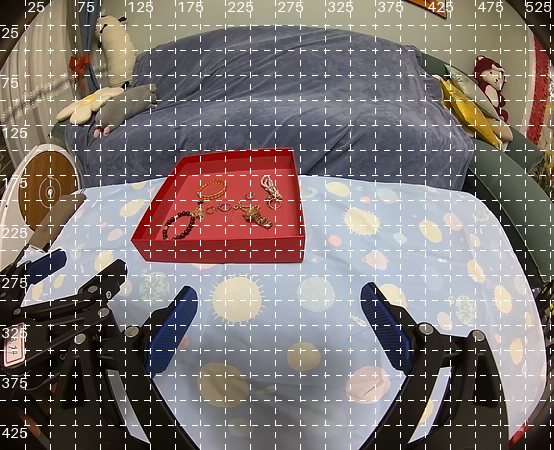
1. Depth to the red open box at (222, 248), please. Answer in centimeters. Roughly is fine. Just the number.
25
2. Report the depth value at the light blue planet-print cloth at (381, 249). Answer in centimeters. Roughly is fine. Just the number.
29
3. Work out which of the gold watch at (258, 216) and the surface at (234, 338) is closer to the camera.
surface at (234, 338)
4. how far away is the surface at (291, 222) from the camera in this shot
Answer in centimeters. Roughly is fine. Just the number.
33
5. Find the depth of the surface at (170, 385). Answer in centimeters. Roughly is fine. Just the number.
16
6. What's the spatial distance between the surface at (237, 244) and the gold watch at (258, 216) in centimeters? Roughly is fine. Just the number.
9
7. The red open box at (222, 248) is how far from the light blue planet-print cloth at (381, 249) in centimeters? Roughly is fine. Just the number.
22
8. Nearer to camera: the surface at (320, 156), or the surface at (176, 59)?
surface at (320, 156)
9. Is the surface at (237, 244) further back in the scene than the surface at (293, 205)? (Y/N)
N
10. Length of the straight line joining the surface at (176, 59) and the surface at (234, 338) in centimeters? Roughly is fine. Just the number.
161
